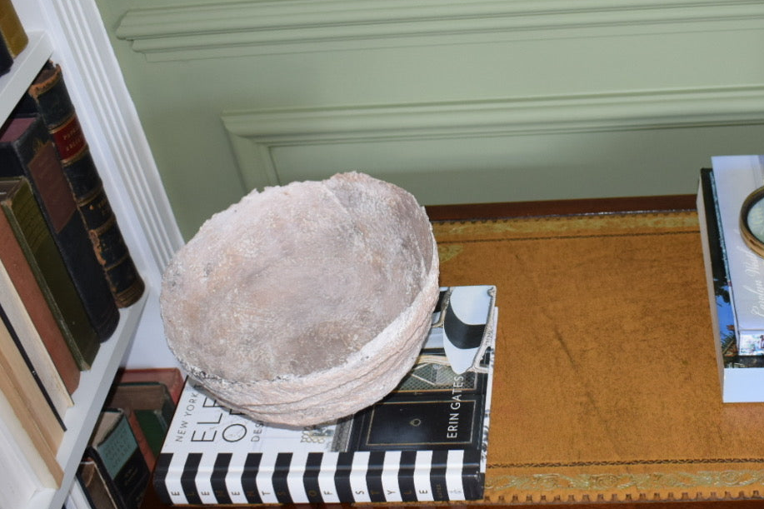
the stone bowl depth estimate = 110.7 centimeters
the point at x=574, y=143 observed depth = 133.2 centimeters
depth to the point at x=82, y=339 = 116.8 centimeters
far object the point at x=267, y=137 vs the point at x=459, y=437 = The point at x=267, y=137
